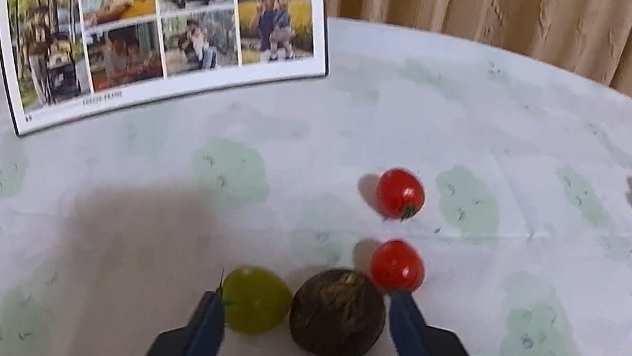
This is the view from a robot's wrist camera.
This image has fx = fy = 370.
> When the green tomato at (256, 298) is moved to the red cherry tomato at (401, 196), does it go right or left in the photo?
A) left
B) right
B
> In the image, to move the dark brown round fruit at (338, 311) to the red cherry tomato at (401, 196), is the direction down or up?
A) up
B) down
A
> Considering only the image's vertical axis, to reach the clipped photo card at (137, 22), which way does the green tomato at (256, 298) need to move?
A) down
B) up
B
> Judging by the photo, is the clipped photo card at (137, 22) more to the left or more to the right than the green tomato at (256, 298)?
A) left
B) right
A
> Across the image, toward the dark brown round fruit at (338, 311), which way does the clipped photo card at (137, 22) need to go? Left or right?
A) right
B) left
A
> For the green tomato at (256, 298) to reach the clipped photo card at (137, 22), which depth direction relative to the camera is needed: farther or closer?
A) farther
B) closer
A
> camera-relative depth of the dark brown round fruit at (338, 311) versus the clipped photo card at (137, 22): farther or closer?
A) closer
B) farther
A
